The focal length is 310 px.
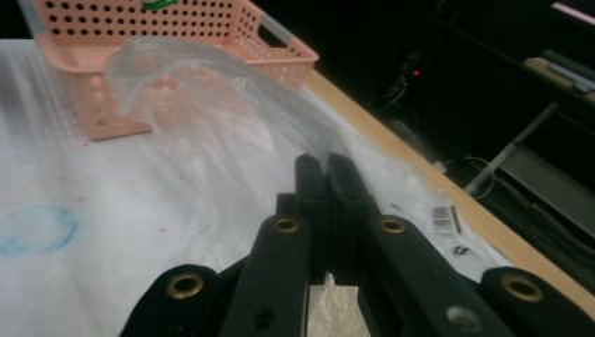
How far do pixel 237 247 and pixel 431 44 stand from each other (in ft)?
6.347

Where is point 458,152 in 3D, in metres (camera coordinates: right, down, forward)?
(0.888, -0.087, 1.674)

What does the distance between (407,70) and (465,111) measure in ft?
1.378

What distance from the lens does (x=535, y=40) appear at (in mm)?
1393

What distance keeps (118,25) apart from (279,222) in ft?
1.532

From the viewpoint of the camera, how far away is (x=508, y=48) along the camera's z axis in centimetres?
150.9

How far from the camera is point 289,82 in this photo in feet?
1.338

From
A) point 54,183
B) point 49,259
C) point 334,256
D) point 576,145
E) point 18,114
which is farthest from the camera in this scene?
point 576,145

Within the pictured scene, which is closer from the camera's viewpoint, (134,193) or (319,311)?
(319,311)

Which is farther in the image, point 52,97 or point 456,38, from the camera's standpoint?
point 456,38

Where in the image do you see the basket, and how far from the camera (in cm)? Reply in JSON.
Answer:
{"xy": [105, 28], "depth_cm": 40.8}

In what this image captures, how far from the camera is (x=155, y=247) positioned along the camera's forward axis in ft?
0.794

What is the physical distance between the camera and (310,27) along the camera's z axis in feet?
4.578

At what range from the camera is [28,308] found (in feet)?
0.625

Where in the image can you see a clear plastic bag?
[212,106]

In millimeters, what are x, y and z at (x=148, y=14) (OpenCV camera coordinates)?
(-212, -218, 430)

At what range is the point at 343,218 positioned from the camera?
0.079 meters

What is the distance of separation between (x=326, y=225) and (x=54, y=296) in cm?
21.5

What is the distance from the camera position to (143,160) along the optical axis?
30.1 cm
